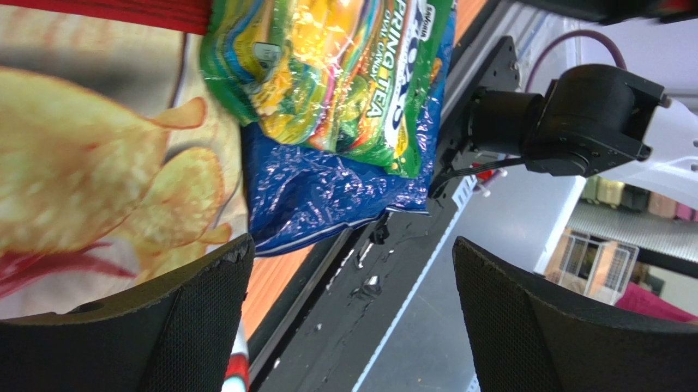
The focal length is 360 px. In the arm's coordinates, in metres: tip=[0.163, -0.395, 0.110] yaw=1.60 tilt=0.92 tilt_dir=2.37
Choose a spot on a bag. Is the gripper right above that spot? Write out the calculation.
Bag: pixel (316, 66)
Spot straight below the gripper: (266, 206)
Offset right in the picture: about 0.006 m
Offset up in the picture: about 0.073 m
Picture right, in the arm's axes = (cos(yaw), sin(yaw)) = (cos(1.60), sin(1.60)) = (-0.029, 1.000)
Picture up, in the arm's axes = (-sin(yaw), cos(yaw)) = (-1.000, -0.029)
Move = offset right * picture right + offset up * picture up = 0.006 * (-0.029, 1.000) + 0.073 * (-1.000, -0.029) = (-0.073, 0.004) m
Goal = tip + move = (0.163, -0.395) + (-0.073, 0.004) = (0.090, -0.391) m
Distance to move = sqrt((-0.073)^2 + 0.004^2) = 0.073 m
Lined up (within 0.02 m)? 0.073 >= 0.02, so no
